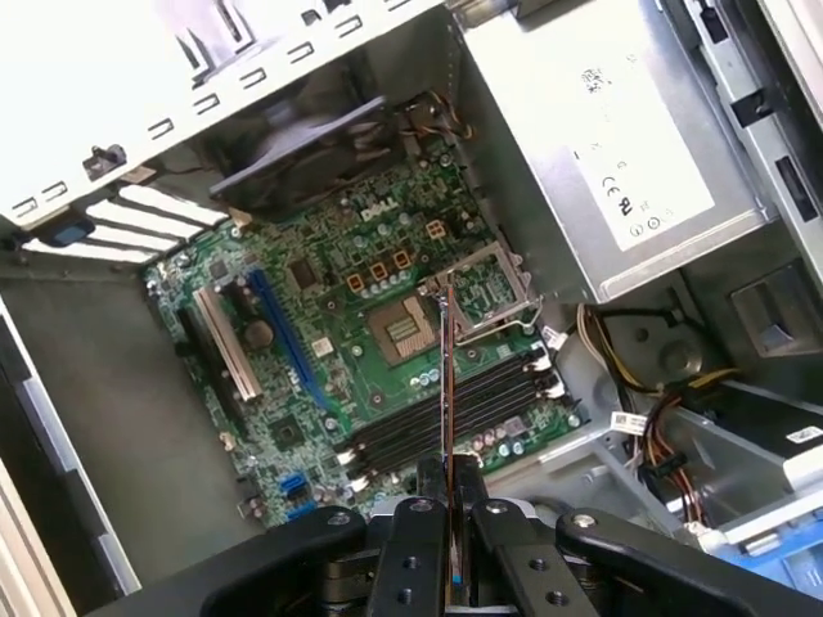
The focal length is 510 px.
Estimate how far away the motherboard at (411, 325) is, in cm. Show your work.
Actual span ≈ 24.8 cm
Edges: (206, 406), (527, 280)
Span in the image = sqrt((527 - 206)^2 + (406 - 280)^2) = 345 px
Distance from the camera = focal length * actual span / span in the image = 510 * 24.8 / 345 = 36.7 cm
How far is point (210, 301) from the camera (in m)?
0.36
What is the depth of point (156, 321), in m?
0.37
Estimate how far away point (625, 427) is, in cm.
33.0
